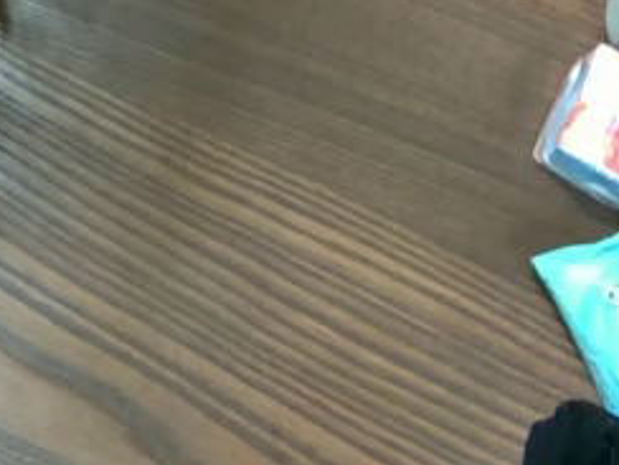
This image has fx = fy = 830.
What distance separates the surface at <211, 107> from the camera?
about 0.371 meters
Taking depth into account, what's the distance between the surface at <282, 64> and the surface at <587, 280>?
about 0.157 meters
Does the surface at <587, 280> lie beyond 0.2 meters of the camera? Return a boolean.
true
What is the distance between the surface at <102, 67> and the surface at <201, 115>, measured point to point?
about 0.051 meters
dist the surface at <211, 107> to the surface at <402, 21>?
about 0.100 meters
